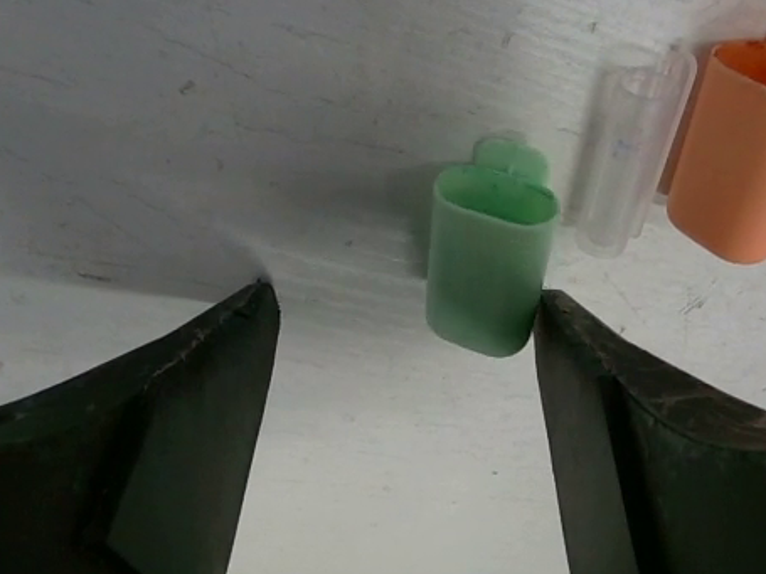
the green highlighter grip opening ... 2 cm
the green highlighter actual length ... 4 cm
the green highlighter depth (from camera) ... 13 cm
